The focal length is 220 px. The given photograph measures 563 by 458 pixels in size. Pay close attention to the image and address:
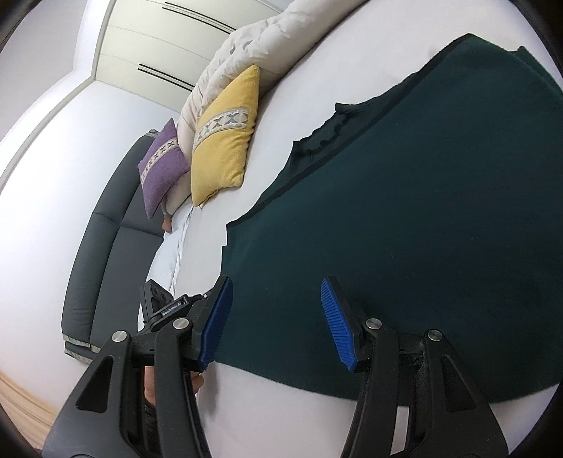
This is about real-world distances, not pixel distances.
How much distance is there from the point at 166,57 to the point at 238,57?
188.9 centimetres

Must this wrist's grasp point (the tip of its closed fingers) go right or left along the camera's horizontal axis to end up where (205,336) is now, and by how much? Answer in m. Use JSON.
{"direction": "left", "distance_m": 0.029}

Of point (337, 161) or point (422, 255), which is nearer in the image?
point (422, 255)

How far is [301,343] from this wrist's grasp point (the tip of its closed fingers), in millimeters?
66

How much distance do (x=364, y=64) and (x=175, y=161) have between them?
92.8cm

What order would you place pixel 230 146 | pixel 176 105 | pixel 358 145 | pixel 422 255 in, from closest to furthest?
pixel 422 255
pixel 358 145
pixel 230 146
pixel 176 105

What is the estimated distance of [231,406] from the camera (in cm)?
20.2

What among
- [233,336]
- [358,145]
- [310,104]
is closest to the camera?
[358,145]

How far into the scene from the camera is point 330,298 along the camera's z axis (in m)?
0.104

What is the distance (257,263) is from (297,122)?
0.230 meters

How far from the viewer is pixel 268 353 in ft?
0.613

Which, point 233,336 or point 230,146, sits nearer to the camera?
point 233,336

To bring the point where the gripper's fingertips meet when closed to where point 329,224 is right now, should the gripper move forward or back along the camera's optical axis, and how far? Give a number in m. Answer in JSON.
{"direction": "forward", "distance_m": 0.058}

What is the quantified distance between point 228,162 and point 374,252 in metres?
0.418

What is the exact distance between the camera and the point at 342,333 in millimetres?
81

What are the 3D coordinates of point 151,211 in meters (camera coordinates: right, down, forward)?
(-0.693, -0.103, 1.035)

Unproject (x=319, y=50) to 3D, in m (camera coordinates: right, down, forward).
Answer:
(0.091, -0.417, 0.376)

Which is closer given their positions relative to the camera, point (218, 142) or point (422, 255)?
point (422, 255)

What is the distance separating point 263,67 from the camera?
0.489 m

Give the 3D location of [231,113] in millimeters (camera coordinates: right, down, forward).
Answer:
(-122, -293, 490)

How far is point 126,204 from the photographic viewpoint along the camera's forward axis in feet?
4.652

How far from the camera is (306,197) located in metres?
0.226

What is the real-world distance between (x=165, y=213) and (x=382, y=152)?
1.230 meters

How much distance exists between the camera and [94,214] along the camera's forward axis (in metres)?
1.265

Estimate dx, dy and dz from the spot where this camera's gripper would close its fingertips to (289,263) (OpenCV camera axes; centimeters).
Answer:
(0.8, -0.5, 8.2)

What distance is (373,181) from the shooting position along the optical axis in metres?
0.158

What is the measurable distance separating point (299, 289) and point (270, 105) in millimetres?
510
